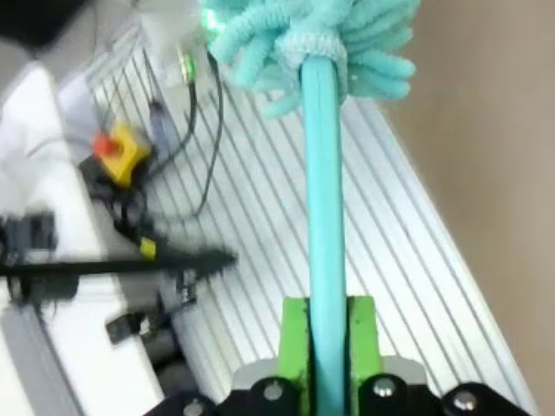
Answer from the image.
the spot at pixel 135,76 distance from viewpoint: 37.2 inches
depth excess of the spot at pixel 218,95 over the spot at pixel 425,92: 9.8 inches
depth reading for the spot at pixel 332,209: 5.2 inches
